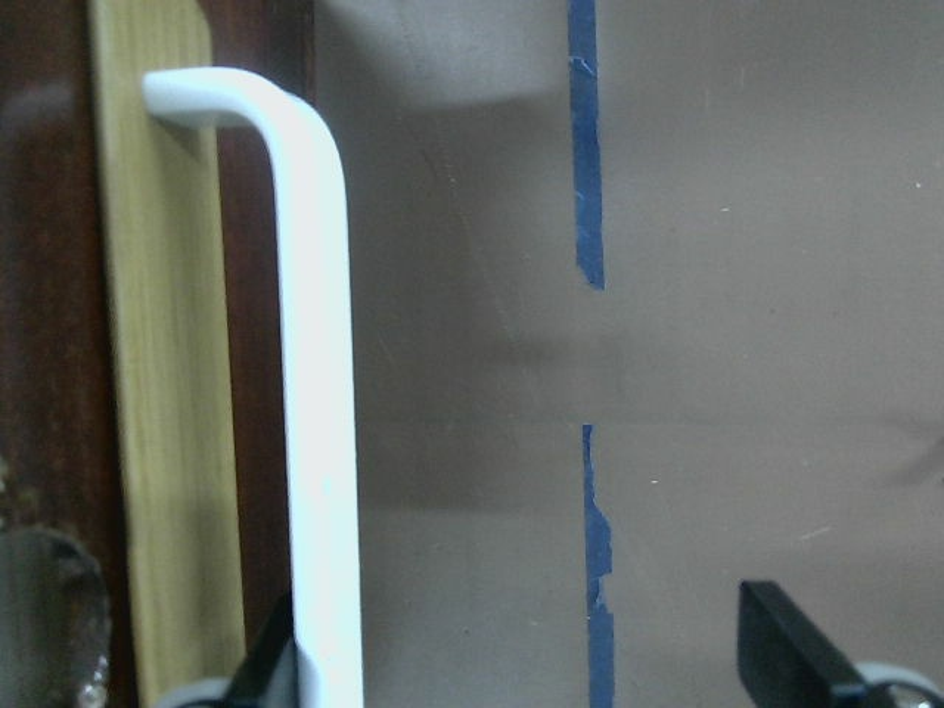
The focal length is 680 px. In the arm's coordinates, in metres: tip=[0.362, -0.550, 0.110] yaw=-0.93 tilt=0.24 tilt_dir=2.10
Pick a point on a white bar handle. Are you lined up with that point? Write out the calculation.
White bar handle: pixel (201, 96)
Spot straight below the gripper: (574, 484)
Offset right in the image ≈ -0.054 m
Offset up in the image ≈ 0.110 m
Image right, in the arm's axes = (cos(yaw), sin(yaw)) = (cos(-0.93), sin(-0.93)) = (0.598, -0.802)
Image up, in the arm's axes = (-sin(yaw), cos(yaw)) = (0.802, 0.598)
Move = offset right × image right + offset up × image up = -0.054 × (0.598, -0.802) + 0.110 × (0.802, 0.598) = (0.056, 0.109) m
Goal = tip + move = (0.362, -0.550) + (0.056, 0.109) = (0.418, -0.441) m
Length of the move = √(0.056² + 0.109²) = 0.123 m
Lined up (within 0.02 m)? 0.123 ≥ 0.02, so no
